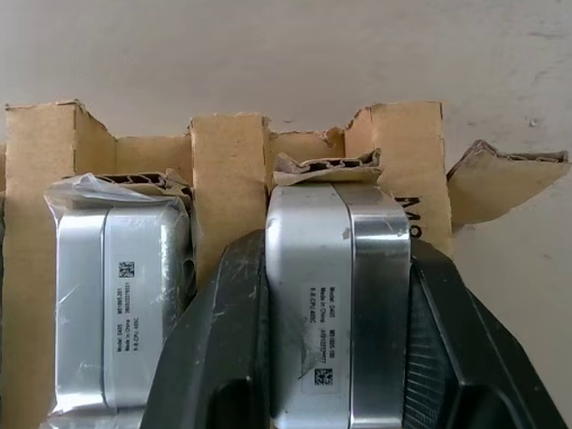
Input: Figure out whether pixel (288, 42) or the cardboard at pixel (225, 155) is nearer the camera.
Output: Looks like the cardboard at pixel (225, 155).
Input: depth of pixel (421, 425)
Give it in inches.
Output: Close to 2.7 inches.
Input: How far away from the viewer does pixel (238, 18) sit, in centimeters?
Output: Roughly 14.6 centimeters.
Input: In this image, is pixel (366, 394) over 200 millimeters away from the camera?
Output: no
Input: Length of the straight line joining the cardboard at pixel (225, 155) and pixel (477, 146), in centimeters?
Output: Estimated: 5.8 centimeters.
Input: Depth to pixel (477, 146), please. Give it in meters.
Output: 0.102 meters or so.
